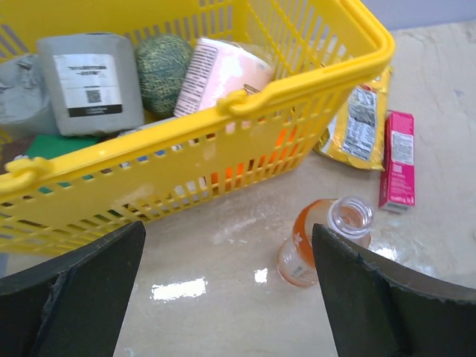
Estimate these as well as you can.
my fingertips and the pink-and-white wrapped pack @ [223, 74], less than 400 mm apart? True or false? true
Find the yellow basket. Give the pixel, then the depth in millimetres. [312, 74], 221 mm
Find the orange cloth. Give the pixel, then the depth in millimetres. I don't see any orange cloth in this image.
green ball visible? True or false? true
